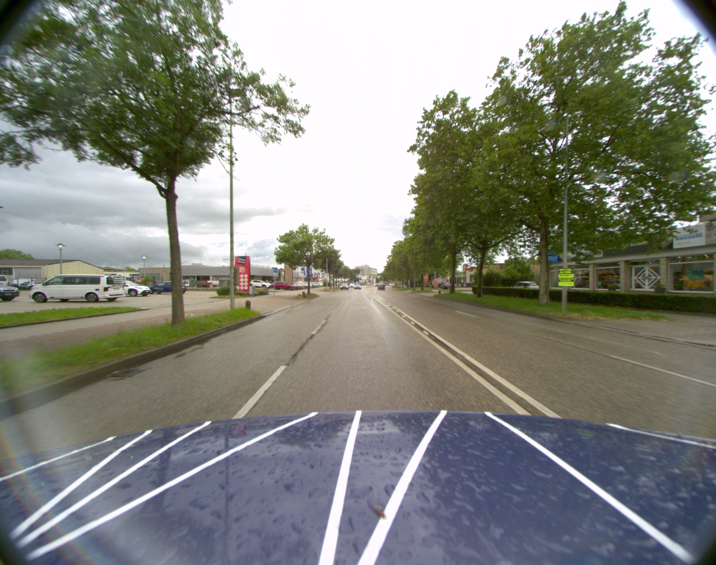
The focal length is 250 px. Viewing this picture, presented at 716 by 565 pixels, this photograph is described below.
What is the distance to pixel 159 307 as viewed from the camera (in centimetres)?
1580

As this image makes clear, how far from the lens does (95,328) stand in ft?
29.3

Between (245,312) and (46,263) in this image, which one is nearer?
(245,312)

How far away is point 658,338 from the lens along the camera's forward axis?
8059 millimetres

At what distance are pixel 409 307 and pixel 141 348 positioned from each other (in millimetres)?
14095

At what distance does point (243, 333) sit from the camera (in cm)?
901

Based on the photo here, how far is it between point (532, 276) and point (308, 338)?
44659 millimetres

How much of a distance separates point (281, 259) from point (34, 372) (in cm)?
2315

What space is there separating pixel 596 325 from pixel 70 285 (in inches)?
1203

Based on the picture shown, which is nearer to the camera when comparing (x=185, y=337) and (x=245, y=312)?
(x=185, y=337)

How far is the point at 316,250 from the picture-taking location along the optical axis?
2603cm

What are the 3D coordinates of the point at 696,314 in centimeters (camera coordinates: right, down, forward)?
(1492, 130, 1114)

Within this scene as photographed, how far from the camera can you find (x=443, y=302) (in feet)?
74.0

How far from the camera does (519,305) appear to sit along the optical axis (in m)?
16.3

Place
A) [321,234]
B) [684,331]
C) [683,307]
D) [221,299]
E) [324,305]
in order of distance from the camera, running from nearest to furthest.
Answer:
[684,331] → [683,307] → [324,305] → [221,299] → [321,234]

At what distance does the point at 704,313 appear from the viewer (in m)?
10.7

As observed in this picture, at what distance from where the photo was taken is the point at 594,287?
83.0 ft

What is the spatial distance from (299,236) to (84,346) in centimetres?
2581

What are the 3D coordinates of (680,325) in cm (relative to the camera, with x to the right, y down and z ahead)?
(1230, 154, 962)

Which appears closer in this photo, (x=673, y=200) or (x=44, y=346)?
(x=44, y=346)

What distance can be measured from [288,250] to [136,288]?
590 inches

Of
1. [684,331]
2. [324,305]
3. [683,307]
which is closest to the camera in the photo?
[684,331]

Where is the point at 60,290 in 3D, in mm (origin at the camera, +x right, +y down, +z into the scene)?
(-20604, 323, 17322)
